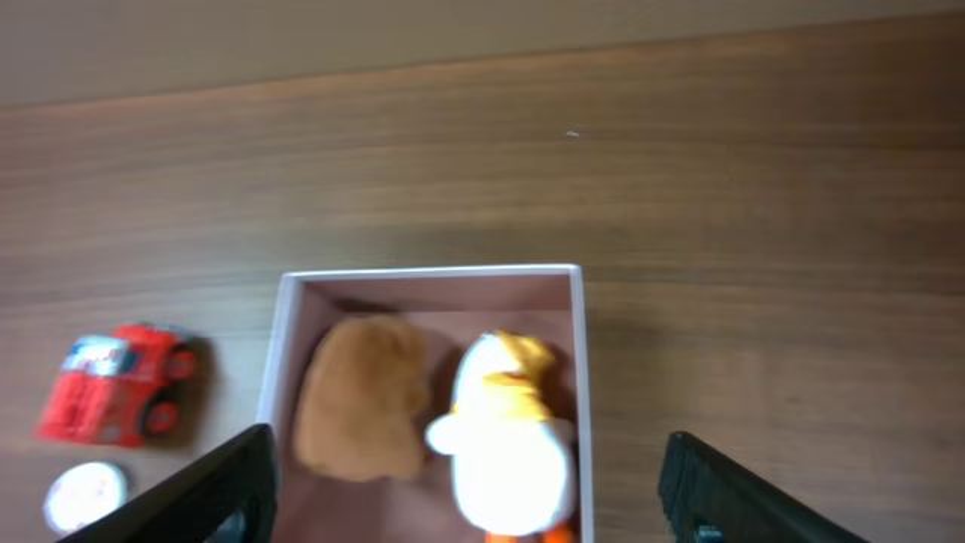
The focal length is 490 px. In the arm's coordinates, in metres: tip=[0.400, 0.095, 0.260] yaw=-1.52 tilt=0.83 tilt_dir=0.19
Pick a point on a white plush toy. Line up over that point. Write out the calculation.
White plush toy: at (501, 435)
Going straight down, the gripper lands at: (532, 463)
Error right in the image ≈ -0.018 m
Error up in the image ≈ 0.016 m
Image right, in the arm's axes = (cos(yaw), sin(yaw)) = (cos(-1.52), sin(-1.52)) = (0.051, -0.999)
Image up, in the arm's axes = (-sin(yaw), cos(yaw)) = (0.999, 0.051)
Move = error right * image right + error up * image up = -0.018 * (0.051, -0.999) + 0.016 * (0.999, 0.051) = (0.015, 0.019) m
Goal = tip + move = (0.400, 0.095) + (0.015, 0.019) = (0.415, 0.114) m
Distance to move = sqrt(0.015^2 + 0.019^2) = 0.024 m
Already lined up (within 0.02 m)? 0.024 >= 0.02, so no
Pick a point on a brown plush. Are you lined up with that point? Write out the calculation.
Brown plush: at (364, 397)
Going straight down, the gripper lands at: (532, 463)
Error right in the image ≈ -0.101 m
Error up in the image ≈ 0.037 m
Image right, in the arm's axes = (cos(yaw), sin(yaw)) = (cos(-1.52), sin(-1.52)) = (0.051, -0.999)
Image up, in the arm's axes = (-sin(yaw), cos(yaw)) = (0.999, 0.051)
Move = error right * image right + error up * image up = -0.101 * (0.051, -0.999) + 0.037 * (0.999, 0.051) = (0.032, 0.103) m
Goal = tip + move = (0.400, 0.095) + (0.032, 0.103) = (0.432, 0.198) m
Distance to move = sqrt(0.032^2 + 0.103^2) = 0.108 m
Lined up (within 0.02 m)? 0.108 >= 0.02, so no
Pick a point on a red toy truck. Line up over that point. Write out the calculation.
Red toy truck: at (112, 406)
Going straight down, the gripper lands at: (532, 463)
Error right in the image ≈ -0.302 m
Error up in the image ≈ 0.036 m
Image right, in the arm's axes = (cos(yaw), sin(yaw)) = (cos(-1.52), sin(-1.52)) = (0.051, -0.999)
Image up, in the arm's axes = (-sin(yaw), cos(yaw)) = (0.999, 0.051)
Move = error right * image right + error up * image up = -0.302 * (0.051, -0.999) + 0.036 * (0.999, 0.051) = (0.021, 0.304) m
Goal = tip + move = (0.400, 0.095) + (0.021, 0.304) = (0.421, 0.399) m
Distance to move = sqrt(0.021^2 + 0.304^2) = 0.305 m
Already lined up (within 0.02 m)? 0.305 >= 0.02, so no
